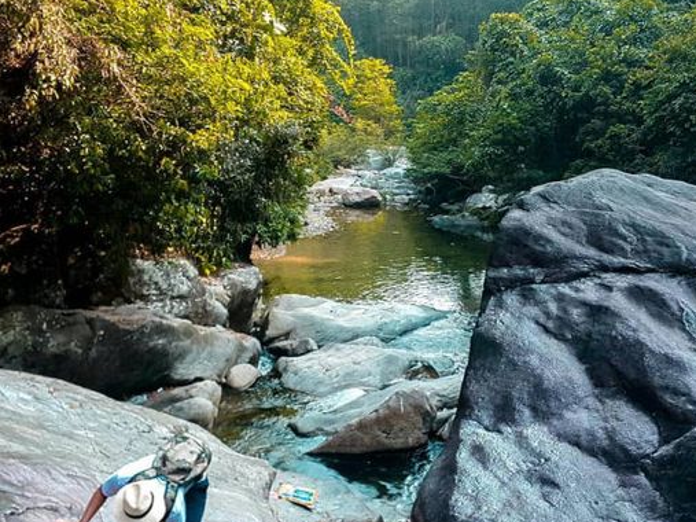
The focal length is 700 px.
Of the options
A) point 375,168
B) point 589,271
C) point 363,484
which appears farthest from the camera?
point 375,168

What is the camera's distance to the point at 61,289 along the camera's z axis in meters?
10.7

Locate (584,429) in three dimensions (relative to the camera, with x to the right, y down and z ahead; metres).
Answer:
(1.71, 1.22, 5.09)

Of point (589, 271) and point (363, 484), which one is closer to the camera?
point (589, 271)

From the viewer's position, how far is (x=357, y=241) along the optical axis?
27591mm

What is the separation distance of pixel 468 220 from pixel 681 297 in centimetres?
2518

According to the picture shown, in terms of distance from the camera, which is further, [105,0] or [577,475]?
[105,0]

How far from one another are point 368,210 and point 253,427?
27253 mm

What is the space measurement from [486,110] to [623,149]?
8.98 metres

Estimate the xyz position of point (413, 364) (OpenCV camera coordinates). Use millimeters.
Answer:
(1199, 1889, 12783)

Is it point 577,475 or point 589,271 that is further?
point 589,271

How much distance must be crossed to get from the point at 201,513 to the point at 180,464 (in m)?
0.43

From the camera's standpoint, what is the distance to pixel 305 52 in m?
19.1

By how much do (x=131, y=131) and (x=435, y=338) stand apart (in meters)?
8.15

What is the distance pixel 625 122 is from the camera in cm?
2508

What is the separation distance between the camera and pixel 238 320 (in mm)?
14571

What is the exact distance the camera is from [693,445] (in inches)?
187

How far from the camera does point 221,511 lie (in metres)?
6.14

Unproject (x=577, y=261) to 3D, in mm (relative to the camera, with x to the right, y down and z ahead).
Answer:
(1970, 6, 6057)

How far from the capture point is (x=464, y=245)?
26.4 meters

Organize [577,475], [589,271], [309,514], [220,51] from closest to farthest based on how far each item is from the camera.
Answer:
1. [577,475]
2. [589,271]
3. [309,514]
4. [220,51]

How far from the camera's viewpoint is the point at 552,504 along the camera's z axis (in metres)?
4.65

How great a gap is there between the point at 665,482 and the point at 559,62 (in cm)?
2563
